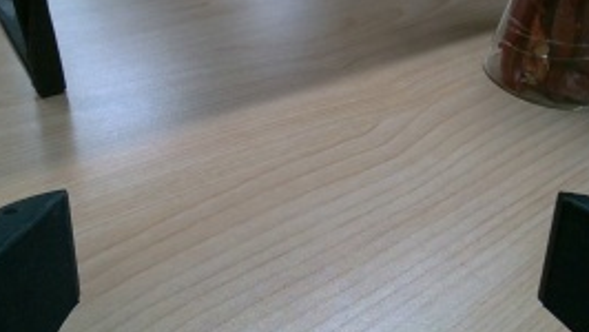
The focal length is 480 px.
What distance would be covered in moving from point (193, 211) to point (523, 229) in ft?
0.527

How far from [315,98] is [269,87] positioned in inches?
1.22

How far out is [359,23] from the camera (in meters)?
0.402

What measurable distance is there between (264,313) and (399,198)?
98 mm

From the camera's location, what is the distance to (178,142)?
0.855ft

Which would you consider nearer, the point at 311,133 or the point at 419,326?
the point at 419,326

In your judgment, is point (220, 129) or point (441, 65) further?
point (441, 65)

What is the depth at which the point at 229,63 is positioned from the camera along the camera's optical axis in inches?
12.99

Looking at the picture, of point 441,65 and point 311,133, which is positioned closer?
point 311,133

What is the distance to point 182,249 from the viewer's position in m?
0.207

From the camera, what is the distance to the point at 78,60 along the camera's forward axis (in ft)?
1.021

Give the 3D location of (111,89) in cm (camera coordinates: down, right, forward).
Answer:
(-4.7, -11.4, 29.1)

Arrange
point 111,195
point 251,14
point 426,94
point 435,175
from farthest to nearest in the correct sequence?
point 251,14, point 426,94, point 435,175, point 111,195

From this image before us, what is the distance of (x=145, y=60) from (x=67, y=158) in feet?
0.347

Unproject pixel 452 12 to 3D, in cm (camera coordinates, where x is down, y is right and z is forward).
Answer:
(-13.7, 14.0, 44.1)

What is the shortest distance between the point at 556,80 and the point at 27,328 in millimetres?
340

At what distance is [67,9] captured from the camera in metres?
0.362

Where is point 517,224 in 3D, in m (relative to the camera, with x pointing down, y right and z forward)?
(0.029, 0.109, 0.244)

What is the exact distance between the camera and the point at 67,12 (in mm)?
360

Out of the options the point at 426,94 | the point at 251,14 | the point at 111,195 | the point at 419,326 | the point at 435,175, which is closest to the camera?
the point at 419,326

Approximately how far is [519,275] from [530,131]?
12.3cm

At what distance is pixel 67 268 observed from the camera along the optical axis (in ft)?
0.277

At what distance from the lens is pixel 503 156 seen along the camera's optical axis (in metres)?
0.286
